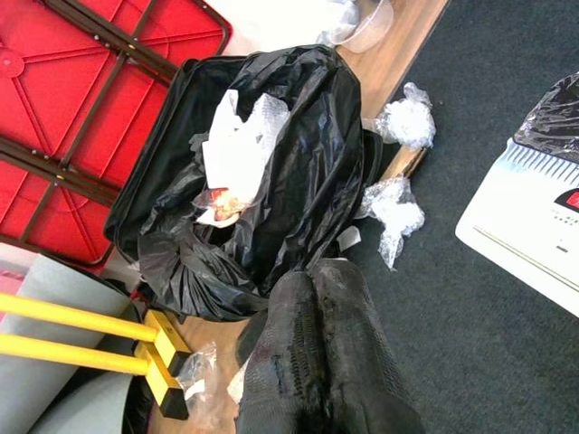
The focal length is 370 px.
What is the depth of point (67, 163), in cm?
99.1
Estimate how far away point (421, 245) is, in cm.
56.0
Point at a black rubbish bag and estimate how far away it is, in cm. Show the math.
Pixel: (205, 271)
Endpoints: (184, 312), (312, 46)
Size in the image = sqrt((312 - 184)^2 + (312 - 46)^2) = 295 px
True size ≈ 49.6 cm
Depth = focal length * true size / size in the image = 370 * 49.6 / 295 = 62.2 cm
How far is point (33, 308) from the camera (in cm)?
83.3
